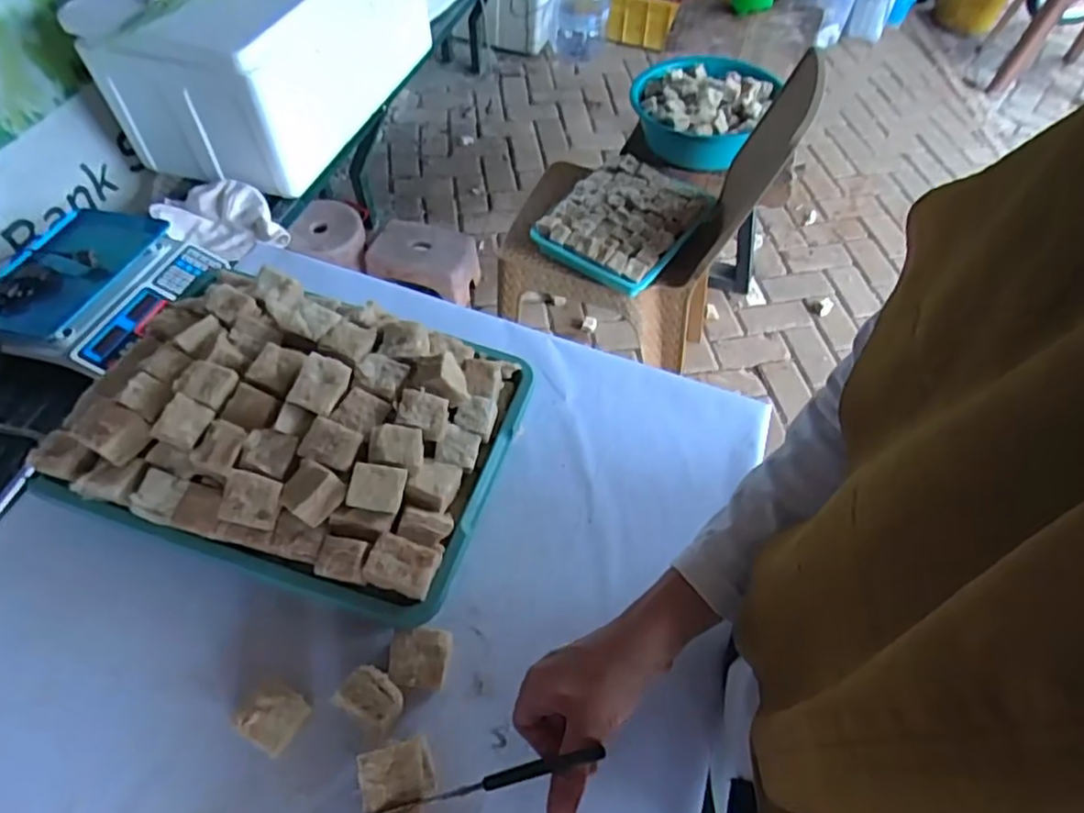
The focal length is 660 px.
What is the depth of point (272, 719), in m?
0.45
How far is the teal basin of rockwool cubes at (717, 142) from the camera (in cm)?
157.4
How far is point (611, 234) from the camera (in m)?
1.35
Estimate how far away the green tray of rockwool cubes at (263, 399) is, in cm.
55.7
